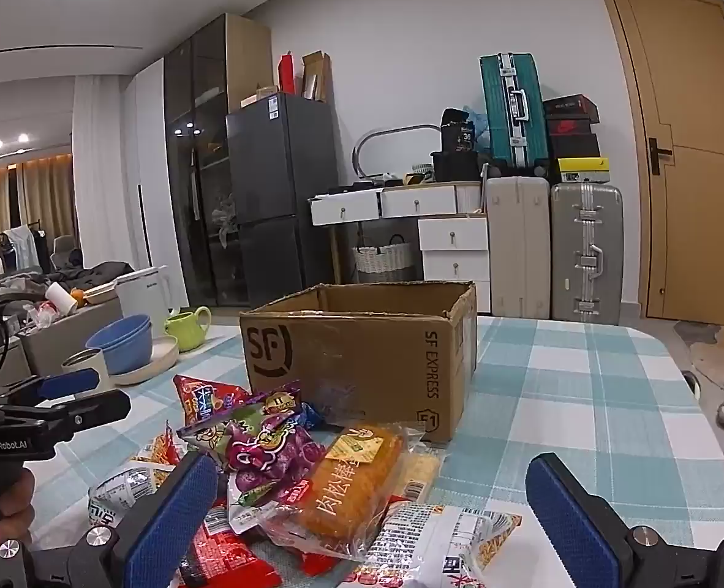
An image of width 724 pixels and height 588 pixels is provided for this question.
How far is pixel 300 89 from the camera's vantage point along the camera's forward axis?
297.3 cm

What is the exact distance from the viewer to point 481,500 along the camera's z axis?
0.237 m

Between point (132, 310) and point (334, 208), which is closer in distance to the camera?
point (132, 310)

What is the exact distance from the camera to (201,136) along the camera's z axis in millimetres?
3366

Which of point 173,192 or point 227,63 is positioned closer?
point 227,63

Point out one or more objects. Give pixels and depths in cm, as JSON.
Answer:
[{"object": "orange bread packet", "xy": [354, 479], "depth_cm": 20.1}, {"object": "white-and-red packet", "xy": [428, 570], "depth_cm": 13.2}]

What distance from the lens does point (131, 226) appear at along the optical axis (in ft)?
12.865

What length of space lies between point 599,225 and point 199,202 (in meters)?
3.458

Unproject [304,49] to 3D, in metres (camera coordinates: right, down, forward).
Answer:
(-0.526, -2.272, 2.896)

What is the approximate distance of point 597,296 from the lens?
1.625m

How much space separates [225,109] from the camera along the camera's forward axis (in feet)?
10.251

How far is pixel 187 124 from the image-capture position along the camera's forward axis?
11.262 feet

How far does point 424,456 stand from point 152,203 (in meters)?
4.450

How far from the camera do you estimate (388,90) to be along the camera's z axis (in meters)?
2.614

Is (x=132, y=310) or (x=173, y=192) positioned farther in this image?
(x=173, y=192)

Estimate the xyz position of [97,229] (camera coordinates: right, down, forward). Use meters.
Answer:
(-3.055, -0.879, 3.548)

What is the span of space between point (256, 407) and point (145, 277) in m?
1.031

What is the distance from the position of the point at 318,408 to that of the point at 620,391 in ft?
1.120
